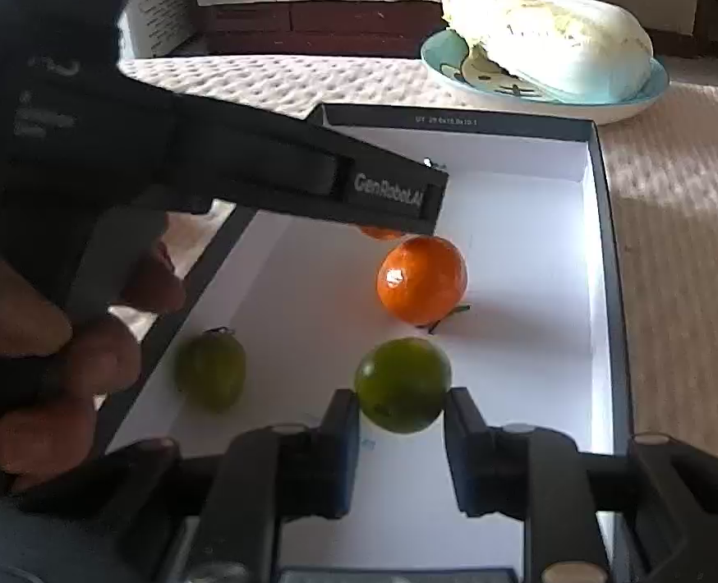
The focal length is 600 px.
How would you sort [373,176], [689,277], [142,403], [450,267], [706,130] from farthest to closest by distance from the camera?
[706,130], [689,277], [450,267], [142,403], [373,176]

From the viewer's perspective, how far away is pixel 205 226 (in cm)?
34.9

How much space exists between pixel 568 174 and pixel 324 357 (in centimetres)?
19.8

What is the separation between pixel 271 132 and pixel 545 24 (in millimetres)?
368

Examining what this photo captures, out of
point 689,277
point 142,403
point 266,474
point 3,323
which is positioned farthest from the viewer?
point 689,277

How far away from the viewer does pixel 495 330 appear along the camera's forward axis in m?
0.27

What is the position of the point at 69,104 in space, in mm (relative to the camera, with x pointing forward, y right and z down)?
(95, -51, -32)

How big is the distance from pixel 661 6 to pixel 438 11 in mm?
841

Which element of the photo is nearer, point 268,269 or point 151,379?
point 151,379

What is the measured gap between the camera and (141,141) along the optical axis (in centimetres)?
10.8

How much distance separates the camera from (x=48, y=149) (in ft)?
0.31

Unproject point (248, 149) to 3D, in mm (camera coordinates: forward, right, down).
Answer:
(117, -22, -28)

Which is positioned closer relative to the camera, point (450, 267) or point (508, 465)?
point (508, 465)

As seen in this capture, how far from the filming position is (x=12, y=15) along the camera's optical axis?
0.08 meters

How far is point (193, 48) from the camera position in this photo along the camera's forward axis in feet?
6.50

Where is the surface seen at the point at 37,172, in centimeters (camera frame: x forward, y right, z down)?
(9.6, -5.7, -2.0)

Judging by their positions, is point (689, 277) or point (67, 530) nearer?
point (67, 530)

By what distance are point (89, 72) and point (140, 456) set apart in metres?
0.07

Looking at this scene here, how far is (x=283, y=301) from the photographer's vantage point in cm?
29.1

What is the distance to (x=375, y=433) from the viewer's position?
0.23m

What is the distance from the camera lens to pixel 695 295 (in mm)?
277

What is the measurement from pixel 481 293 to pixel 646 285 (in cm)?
8.8

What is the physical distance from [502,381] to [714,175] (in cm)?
24.7
